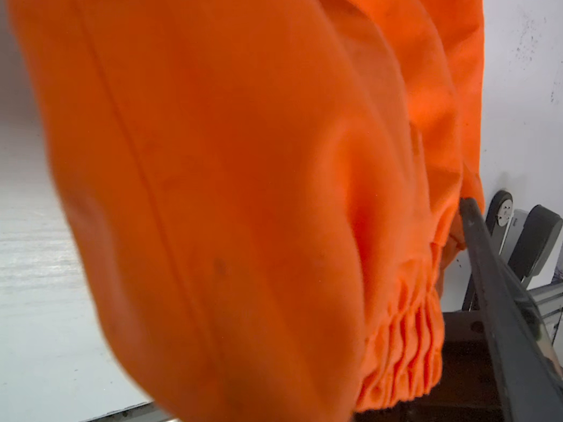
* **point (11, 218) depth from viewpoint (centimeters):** 16
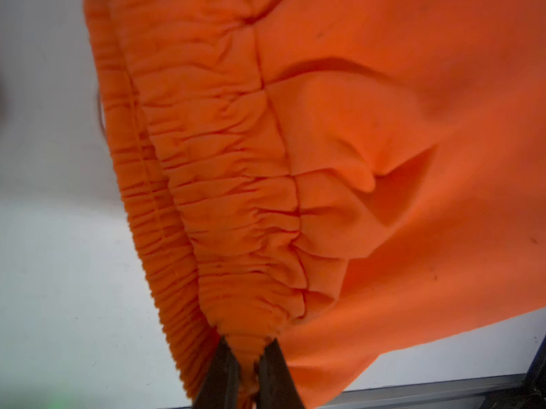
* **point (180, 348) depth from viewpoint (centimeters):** 9
